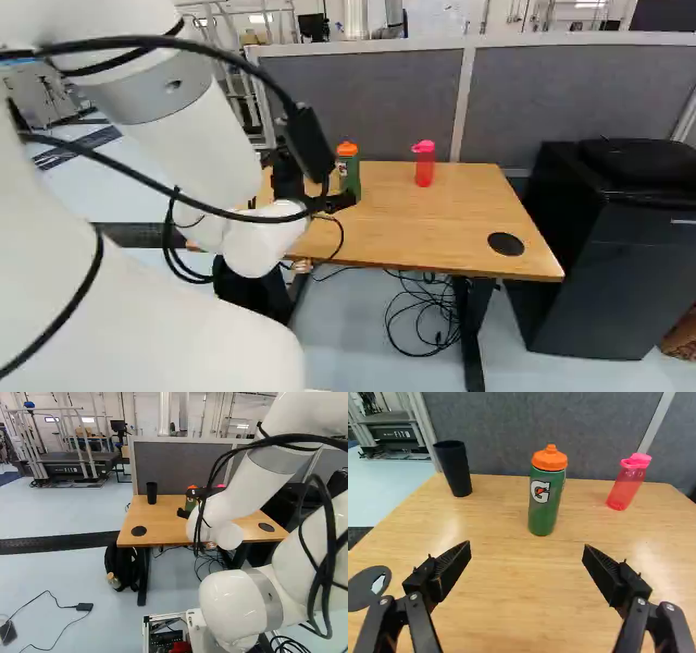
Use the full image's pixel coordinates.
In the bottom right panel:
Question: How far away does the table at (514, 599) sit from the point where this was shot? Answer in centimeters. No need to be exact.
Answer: Roughly 26 centimeters

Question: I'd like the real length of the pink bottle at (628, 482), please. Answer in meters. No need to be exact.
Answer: Roughly 0.17 meters

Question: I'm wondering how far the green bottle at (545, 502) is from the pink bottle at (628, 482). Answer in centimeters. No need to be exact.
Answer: Roughly 28 centimeters

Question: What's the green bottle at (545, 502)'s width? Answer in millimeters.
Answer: Roughly 67 millimeters

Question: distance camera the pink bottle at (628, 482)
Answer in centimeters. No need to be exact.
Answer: Roughly 41 centimeters

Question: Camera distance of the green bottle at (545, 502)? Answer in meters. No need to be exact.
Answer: Roughly 0.30 meters

